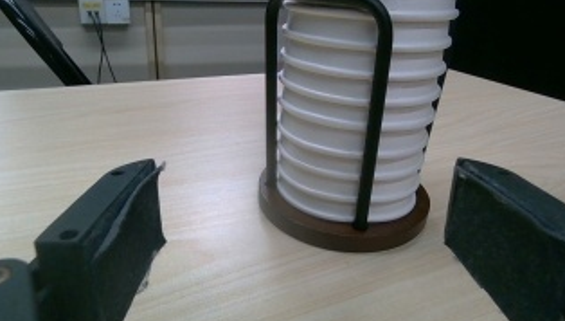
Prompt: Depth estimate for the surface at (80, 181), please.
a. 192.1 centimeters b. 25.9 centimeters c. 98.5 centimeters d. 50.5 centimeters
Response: b

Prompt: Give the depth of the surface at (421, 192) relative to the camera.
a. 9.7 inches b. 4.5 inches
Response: a

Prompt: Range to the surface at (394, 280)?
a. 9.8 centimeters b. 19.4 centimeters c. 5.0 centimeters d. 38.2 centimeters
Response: b

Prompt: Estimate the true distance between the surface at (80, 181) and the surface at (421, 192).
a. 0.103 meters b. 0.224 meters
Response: b

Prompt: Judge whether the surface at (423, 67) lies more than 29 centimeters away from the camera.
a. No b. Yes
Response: a

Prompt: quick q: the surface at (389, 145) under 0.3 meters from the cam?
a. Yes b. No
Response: a

